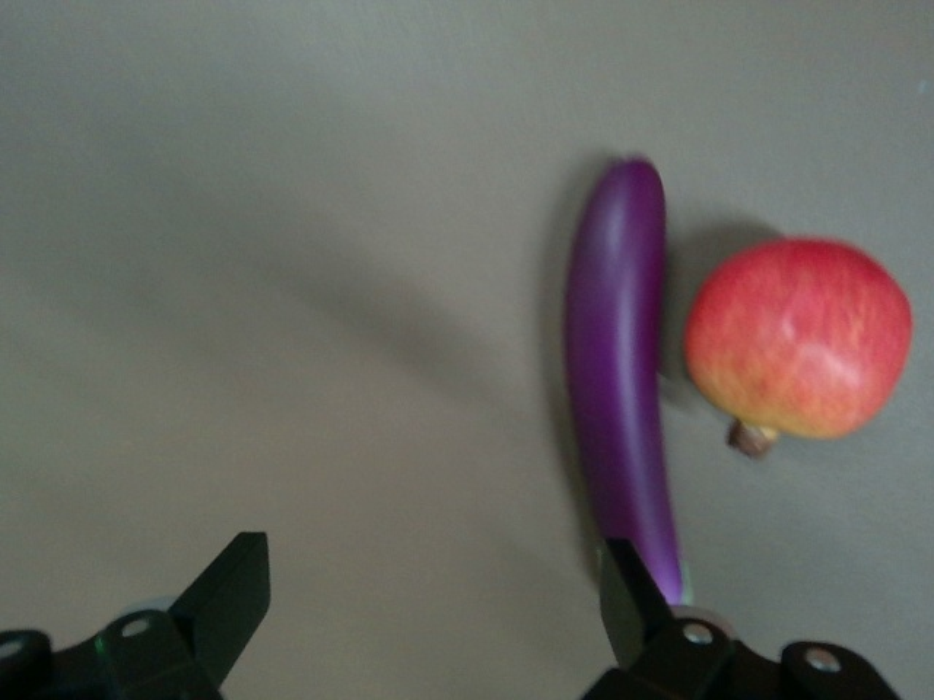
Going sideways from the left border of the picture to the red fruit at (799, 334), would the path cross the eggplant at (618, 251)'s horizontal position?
Yes
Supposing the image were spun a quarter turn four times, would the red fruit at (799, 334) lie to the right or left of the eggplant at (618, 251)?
Right
